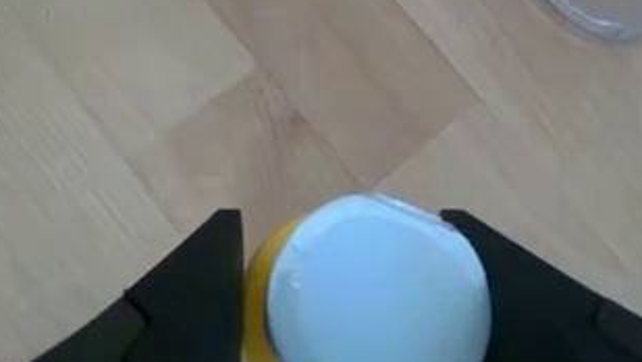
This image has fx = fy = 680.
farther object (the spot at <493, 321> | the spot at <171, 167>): spot at <171, 167>
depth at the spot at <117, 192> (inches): 7
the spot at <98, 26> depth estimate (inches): 7
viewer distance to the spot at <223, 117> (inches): 7
